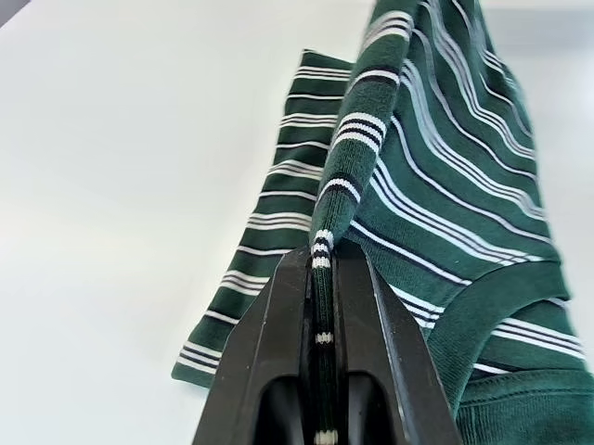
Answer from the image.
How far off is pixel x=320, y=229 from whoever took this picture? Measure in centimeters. 8.1
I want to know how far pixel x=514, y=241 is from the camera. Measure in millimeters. 158
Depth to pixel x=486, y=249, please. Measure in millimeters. 151
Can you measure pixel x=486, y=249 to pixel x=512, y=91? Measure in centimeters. 13.7
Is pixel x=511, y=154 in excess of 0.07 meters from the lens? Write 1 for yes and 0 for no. 1
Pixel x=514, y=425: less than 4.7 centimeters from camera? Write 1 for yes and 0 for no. 0
